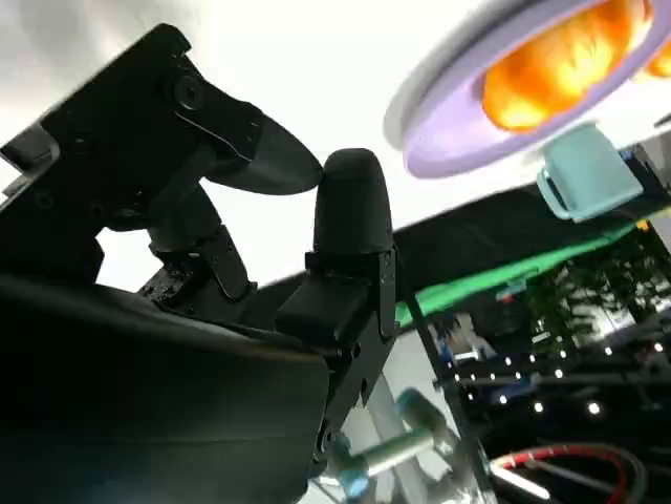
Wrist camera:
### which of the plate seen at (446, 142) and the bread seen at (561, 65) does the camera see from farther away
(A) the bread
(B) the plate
B

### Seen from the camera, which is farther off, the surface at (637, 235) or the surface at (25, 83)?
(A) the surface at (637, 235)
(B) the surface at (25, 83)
A

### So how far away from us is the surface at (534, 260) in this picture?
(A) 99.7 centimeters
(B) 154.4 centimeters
A

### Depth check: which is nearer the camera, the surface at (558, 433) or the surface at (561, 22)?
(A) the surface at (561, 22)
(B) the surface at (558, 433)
A

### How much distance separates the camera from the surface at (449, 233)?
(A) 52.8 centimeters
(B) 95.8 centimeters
B

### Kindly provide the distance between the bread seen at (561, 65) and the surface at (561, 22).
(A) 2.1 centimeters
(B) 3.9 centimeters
A

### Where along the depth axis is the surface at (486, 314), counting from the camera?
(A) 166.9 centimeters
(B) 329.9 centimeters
B

